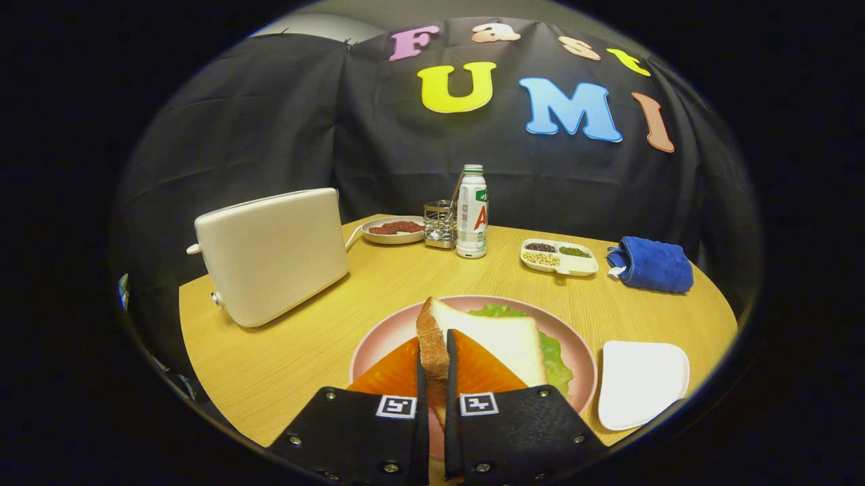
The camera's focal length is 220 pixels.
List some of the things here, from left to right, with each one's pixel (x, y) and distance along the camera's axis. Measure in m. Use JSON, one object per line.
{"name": "white toaster", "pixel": [263, 258], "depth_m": 0.204}
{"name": "pink plate", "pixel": [398, 328], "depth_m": 0.214}
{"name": "white divided plate", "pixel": [401, 237], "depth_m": 0.509}
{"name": "white bottle", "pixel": [472, 199], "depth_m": 0.403}
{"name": "white divided plate", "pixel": [575, 266], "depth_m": 0.363}

